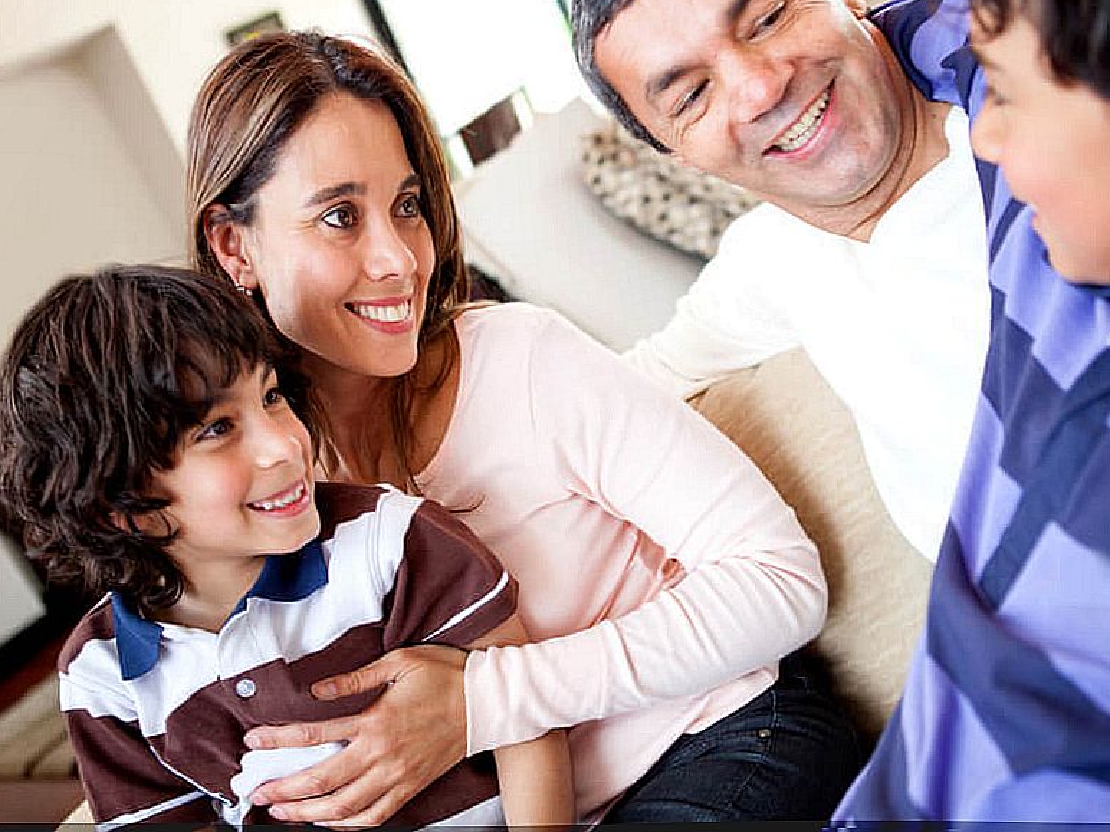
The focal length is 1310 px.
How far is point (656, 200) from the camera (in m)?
1.479
